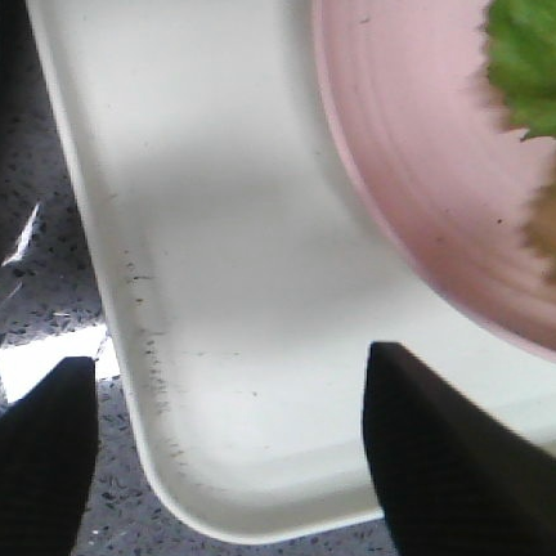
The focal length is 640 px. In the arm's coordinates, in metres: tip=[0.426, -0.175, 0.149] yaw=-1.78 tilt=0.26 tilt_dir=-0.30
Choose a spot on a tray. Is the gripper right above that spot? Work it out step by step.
Tray: at (251, 279)
Going straight down, the gripper lands at: (217, 306)
Error right in the picture ≈ 0.011 m
Error up in the picture ≈ 0.007 m
Picture right, in the arm's axes = (cos(yaw), sin(yaw)) = (cos(-1.78), sin(-1.78)) = (-0.208, -0.978)
Picture up, in the arm's axes = (-sin(yaw), cos(yaw)) = (0.978, -0.208)
Move = error right × picture right + error up × picture up = 0.011 × (-0.208, -0.978) + 0.007 × (0.978, -0.208) = (0.005, -0.012) m
New position = tip + move = (0.426, -0.175) + (0.005, -0.012) = (0.431, -0.187) m
Length of the move = √(0.005² + (-0.012)²) = 0.013 m
Lined up (within 0.02 m)? 0.013 < 0.02, so yes
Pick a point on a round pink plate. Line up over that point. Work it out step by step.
Round pink plate: at (475, 200)
Going straight down, the gripper lands at: (217, 306)
Error right in the picture ≈ 0.077 m
Error up in the picture ≈ 0.031 m
Picture right, in the arm's axes = (cos(yaw), sin(yaw)) = (cos(-1.78), sin(-1.78)) = (-0.208, -0.978)
Picture up, in the arm's axes = (-sin(yaw), cos(yaw)) = (0.978, -0.208)
Move = error right × picture right + error up × picture up = 0.077 × (-0.208, -0.978) + 0.031 × (0.978, -0.208) = (0.014, -0.082) m
New position = tip + move = (0.426, -0.175) + (0.014, -0.082) = (0.440, -0.257) m
Length of the move = √(0.014² + (-0.082)²) = 0.083 m
Lined up before moving (within 0.02 m)? 0.083 ≥ 0.02, so no
